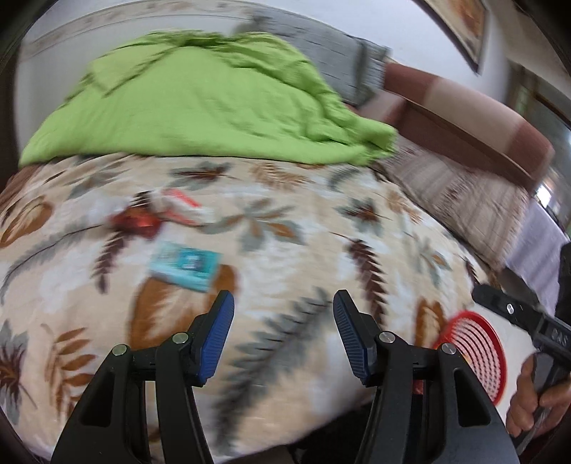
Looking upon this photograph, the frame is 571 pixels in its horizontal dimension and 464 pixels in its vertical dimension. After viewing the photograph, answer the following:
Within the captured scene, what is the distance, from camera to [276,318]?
234 mm

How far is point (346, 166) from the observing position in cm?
69.7

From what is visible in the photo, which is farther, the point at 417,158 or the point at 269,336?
the point at 417,158

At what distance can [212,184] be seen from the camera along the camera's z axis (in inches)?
16.44

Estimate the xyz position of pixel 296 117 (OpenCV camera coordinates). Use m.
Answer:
(0.042, -0.407, 0.662)

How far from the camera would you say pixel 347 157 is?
683 mm

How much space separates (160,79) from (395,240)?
743mm

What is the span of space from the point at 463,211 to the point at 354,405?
62.7 centimetres

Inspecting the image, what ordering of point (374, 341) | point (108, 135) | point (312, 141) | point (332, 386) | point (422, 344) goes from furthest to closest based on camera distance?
point (312, 141)
point (108, 135)
point (422, 344)
point (332, 386)
point (374, 341)

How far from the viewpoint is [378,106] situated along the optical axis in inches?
33.58

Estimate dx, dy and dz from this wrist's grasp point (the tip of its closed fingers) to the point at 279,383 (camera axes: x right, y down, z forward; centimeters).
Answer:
(-0.4, 10.9, 5.2)

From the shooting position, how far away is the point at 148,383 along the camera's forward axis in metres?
0.145

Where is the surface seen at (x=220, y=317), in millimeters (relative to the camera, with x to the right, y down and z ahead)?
(-30, 37, 94)

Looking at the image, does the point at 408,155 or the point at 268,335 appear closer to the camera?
the point at 268,335

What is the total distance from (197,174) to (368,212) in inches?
15.73

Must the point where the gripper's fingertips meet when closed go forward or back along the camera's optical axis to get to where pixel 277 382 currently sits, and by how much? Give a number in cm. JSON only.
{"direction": "forward", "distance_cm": 5.2}

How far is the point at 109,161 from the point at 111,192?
0.556 ft

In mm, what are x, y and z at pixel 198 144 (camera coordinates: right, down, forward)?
(-216, -236, 487)

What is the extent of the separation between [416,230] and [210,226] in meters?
0.476

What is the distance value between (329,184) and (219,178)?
285 millimetres

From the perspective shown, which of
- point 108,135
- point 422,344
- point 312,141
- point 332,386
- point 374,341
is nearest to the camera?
point 374,341

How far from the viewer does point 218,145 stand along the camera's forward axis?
51.0 centimetres

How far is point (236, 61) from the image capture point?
58.9 cm

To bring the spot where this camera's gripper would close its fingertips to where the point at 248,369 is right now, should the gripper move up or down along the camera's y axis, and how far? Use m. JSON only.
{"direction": "down", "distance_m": 0.093}

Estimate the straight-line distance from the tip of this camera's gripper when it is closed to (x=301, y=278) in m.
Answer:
0.161

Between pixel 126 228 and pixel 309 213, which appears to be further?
pixel 309 213

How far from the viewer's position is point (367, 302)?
0.280m
